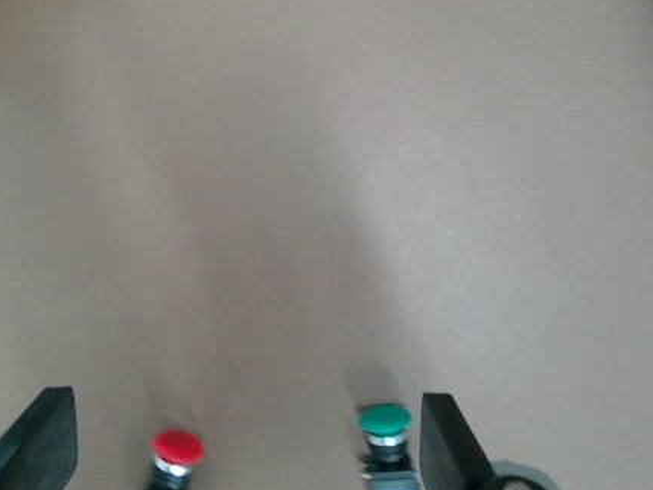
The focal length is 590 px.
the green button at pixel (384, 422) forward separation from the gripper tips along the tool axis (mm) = 247
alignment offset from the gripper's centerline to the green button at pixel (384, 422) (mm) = right 79 / down 136
